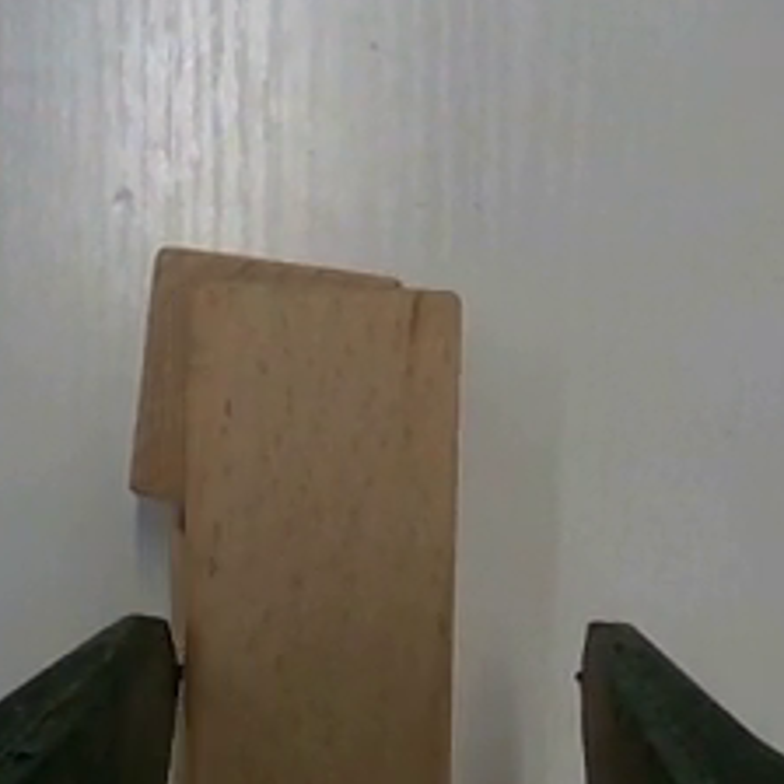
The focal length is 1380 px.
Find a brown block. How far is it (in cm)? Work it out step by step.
Pixel: (320, 390)
Endpoints: (187, 681), (449, 687)
Size in the image = sqrt((449 - 187)^2 + (687 - 681)^2) = 262 px
True size: about 2.9 cm
Depth = focal length * true size / size in the image = 1380 * 2.9 / 262 = 15.3 cm
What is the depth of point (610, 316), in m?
0.200
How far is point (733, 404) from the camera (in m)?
0.204
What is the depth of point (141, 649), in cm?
13.6
